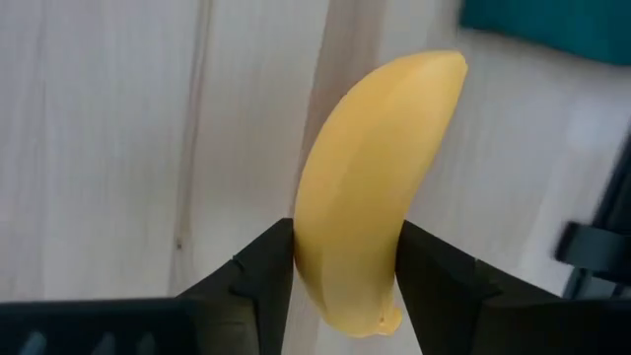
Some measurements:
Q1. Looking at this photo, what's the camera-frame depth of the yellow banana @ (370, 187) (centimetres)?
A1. Measured from the camera, the yellow banana @ (370, 187) is 8.9cm away.

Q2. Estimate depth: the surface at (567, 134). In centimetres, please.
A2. As far as I can tell, the surface at (567, 134) is 17.4cm from the camera.

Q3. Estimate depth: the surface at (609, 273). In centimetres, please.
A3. The surface at (609, 273) sits 20.2cm from the camera.

